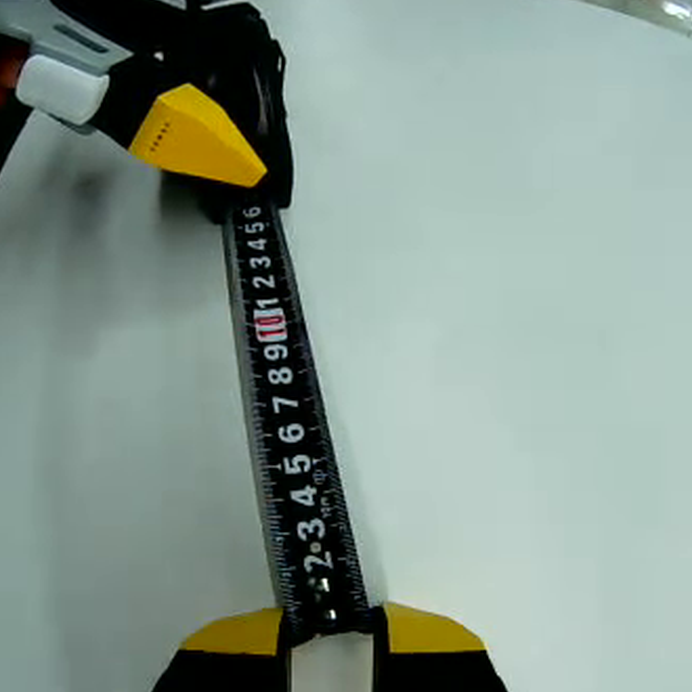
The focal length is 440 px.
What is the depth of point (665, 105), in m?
0.211
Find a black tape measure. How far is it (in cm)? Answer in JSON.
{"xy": [309, 533], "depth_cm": 11.2}
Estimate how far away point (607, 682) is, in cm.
10.5
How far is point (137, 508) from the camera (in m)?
0.139
